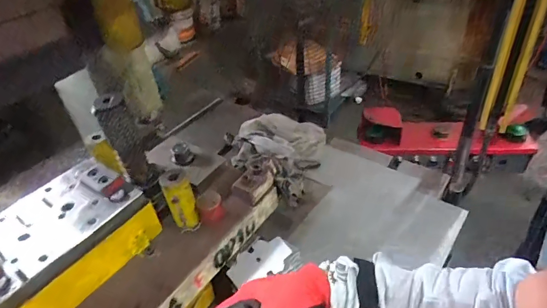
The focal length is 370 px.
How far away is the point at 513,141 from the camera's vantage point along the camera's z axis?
1231mm

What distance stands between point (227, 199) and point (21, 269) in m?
0.299

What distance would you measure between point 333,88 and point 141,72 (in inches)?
51.45

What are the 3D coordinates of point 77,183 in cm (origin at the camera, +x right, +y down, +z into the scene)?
(-29.9, 4.6, 57.0)

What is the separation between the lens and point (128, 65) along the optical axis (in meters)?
1.039

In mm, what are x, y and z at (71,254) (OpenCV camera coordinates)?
(-266, 133, 492)

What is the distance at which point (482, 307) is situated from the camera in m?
0.356

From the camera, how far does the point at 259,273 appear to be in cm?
59.8

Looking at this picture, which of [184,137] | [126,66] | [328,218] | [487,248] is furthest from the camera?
[487,248]

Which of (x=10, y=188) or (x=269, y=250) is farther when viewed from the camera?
(x=10, y=188)

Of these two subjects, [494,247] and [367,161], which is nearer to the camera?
[367,161]

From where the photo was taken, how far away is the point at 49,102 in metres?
1.280

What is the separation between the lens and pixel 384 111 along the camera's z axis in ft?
4.051

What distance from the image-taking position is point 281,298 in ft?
1.241

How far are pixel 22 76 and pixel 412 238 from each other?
1256 mm

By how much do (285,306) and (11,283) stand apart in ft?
1.093

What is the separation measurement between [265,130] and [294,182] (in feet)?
0.578

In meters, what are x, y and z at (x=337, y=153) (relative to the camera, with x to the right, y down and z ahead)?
(0.155, -0.002, 0.902)

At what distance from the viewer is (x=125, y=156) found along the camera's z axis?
23.26 inches

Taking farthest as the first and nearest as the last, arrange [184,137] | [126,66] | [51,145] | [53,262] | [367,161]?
1. [51,145]
2. [184,137]
3. [126,66]
4. [367,161]
5. [53,262]

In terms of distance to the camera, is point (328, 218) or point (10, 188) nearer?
point (328, 218)

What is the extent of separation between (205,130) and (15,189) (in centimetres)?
68.2

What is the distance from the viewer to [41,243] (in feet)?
1.625
